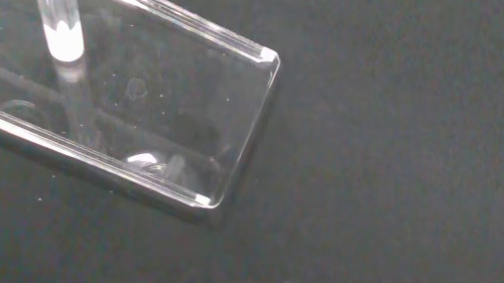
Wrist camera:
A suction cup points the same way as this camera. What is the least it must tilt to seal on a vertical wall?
67°.
